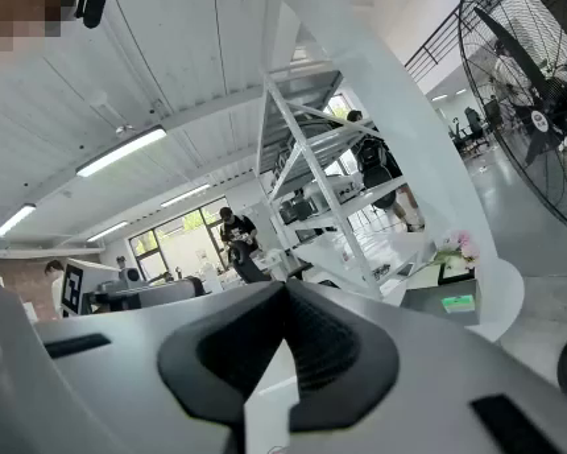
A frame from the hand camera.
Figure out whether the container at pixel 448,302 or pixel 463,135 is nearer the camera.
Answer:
the container at pixel 448,302
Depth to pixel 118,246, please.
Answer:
4.64 meters
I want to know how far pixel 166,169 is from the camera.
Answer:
3.37 meters
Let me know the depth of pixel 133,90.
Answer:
1.42 meters
